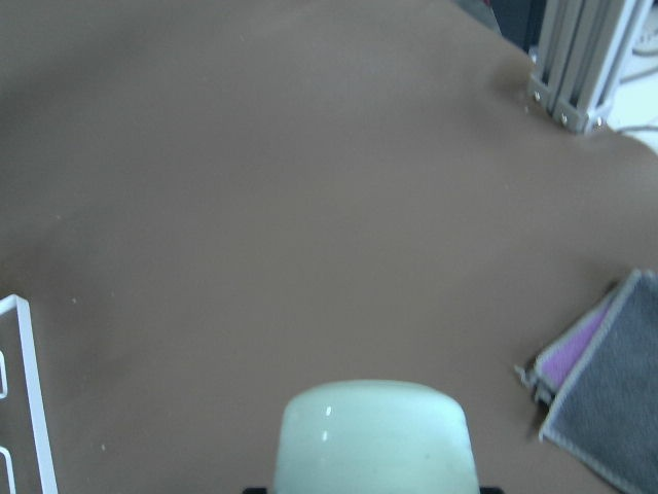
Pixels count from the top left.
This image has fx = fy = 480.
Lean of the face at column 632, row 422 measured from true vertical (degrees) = 88
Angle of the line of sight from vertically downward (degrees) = 30
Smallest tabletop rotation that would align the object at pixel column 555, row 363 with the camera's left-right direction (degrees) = 49
